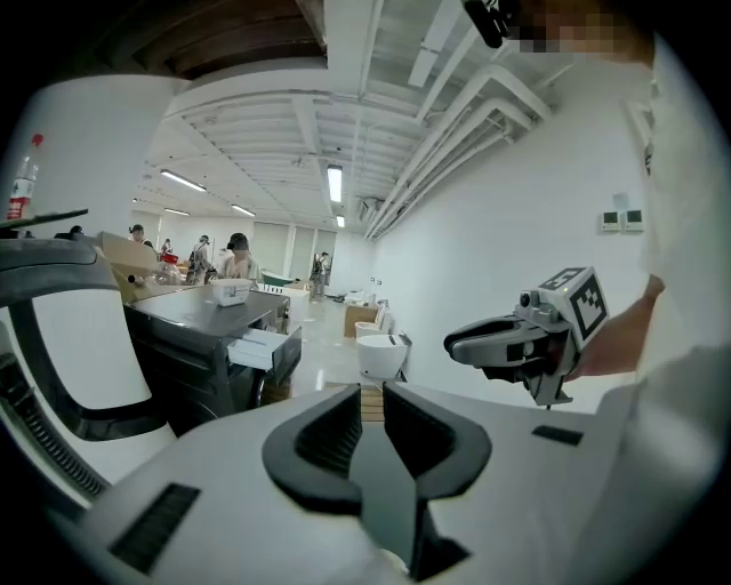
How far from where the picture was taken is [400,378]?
2161 millimetres

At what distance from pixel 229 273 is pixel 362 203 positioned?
9.665 feet

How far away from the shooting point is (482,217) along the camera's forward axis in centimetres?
116.1

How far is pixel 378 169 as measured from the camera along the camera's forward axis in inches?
88.35

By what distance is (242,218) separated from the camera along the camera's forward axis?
4.338 metres

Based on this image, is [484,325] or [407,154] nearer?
[484,325]

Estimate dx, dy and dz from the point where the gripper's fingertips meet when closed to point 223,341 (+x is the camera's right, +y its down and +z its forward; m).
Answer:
(-0.376, 0.064, 0.245)

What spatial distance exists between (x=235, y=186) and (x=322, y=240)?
266.4 cm

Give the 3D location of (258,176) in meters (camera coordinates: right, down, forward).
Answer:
(-2.167, -2.357, 2.675)

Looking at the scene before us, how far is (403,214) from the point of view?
9.948 feet

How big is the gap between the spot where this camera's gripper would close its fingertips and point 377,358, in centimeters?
209.5

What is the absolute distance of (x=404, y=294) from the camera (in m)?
2.667

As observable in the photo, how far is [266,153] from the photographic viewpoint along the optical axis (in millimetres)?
1907

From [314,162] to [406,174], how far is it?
48.15 inches

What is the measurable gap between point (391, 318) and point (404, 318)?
474 millimetres

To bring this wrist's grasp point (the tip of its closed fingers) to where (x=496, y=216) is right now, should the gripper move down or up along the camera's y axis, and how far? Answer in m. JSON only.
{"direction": "up", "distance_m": 0.624}

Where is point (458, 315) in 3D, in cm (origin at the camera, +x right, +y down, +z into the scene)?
(76.5, 17.6, 135.6)

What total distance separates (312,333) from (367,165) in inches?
118.11

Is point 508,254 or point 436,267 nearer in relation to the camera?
point 508,254

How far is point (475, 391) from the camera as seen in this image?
39.26 inches

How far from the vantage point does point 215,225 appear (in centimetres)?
411.7

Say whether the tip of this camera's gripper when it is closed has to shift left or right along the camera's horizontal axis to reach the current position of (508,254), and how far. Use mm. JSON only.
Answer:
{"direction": "right", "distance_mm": 891}

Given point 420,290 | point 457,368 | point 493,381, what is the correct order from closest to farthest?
point 493,381 < point 457,368 < point 420,290

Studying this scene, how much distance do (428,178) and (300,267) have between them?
417.2 cm

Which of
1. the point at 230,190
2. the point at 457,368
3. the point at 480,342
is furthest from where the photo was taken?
the point at 230,190

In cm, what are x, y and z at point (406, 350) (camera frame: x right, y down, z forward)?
(49.3, 71.6, 215.3)

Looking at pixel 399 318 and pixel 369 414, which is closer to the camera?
pixel 369 414
